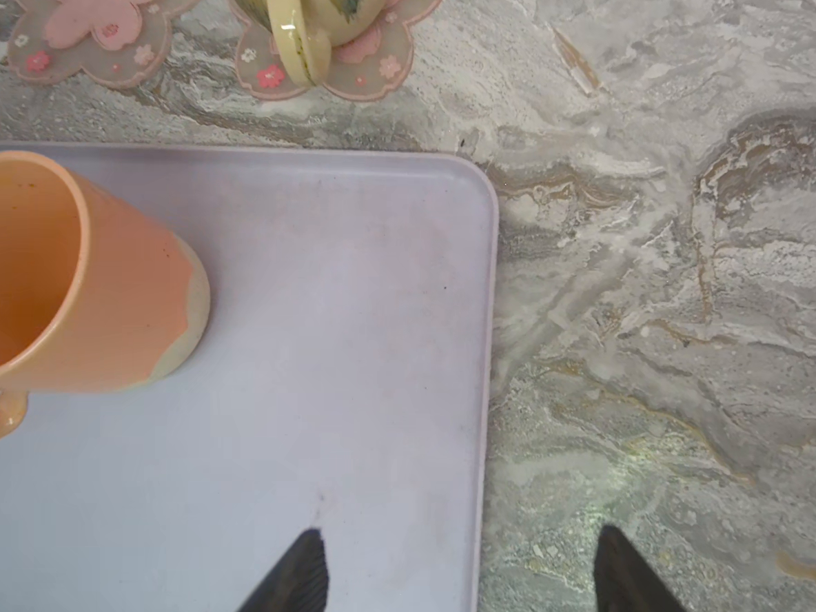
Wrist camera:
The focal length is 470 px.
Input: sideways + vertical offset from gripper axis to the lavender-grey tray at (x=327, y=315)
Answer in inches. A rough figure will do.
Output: Shift 3 in left and 2 in down.
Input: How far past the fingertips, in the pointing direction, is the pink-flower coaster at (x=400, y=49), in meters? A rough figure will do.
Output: Estimated 0.28 m.
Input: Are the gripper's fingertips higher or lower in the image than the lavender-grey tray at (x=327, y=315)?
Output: In the image, the gripper's fingertips appear lower than the lavender-grey tray at (x=327, y=315).
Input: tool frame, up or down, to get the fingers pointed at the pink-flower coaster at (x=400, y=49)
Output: The gripper should go up.
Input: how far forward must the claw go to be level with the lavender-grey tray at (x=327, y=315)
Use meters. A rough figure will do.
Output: The lavender-grey tray at (x=327, y=315): 0.17 m.
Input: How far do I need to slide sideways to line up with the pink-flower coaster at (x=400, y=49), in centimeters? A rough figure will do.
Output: Should be 3 cm left.
